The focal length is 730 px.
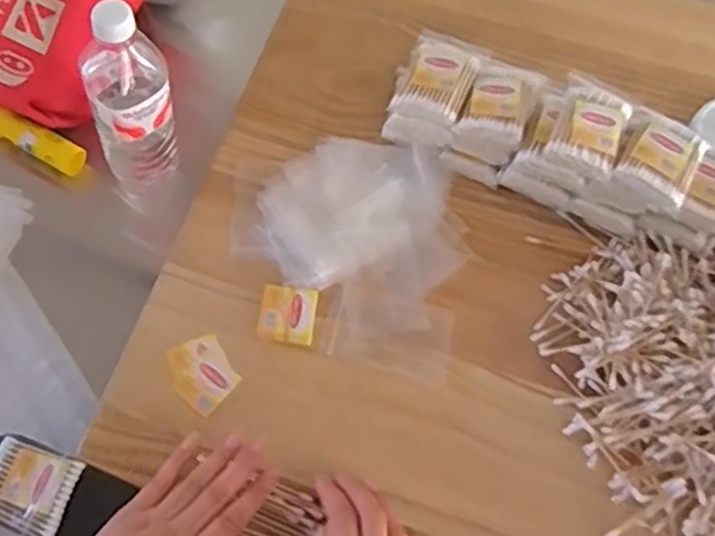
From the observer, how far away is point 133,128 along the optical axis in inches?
22.89

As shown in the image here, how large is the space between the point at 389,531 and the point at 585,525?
15.7 centimetres

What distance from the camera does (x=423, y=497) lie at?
573 mm

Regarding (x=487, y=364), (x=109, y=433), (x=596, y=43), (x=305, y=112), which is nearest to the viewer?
(x=109, y=433)

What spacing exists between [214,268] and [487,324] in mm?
232

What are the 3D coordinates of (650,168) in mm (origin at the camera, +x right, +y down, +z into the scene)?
(230, -81, 617)

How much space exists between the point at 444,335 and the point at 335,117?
24.1 centimetres

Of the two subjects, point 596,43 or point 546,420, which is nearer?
point 546,420

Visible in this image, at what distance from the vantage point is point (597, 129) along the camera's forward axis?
628 millimetres

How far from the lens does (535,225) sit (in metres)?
0.678

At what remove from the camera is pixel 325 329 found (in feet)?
2.005

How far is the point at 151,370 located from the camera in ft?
1.883

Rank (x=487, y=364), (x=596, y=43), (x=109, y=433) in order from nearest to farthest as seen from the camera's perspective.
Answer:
(x=109, y=433)
(x=487, y=364)
(x=596, y=43)

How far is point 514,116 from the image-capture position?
640 mm

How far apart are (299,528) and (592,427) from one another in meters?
0.236

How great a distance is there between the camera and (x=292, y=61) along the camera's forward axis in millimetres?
730

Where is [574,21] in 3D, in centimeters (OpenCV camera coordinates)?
(22.5, -26.1, 79.7)

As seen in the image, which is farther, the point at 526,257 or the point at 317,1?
the point at 317,1

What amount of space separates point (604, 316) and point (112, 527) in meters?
0.416

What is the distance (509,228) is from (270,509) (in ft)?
1.032

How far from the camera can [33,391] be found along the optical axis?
60.7 centimetres

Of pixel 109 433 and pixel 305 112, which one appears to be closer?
pixel 109 433

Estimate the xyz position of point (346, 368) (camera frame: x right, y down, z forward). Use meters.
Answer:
(-0.011, 0.080, 0.603)
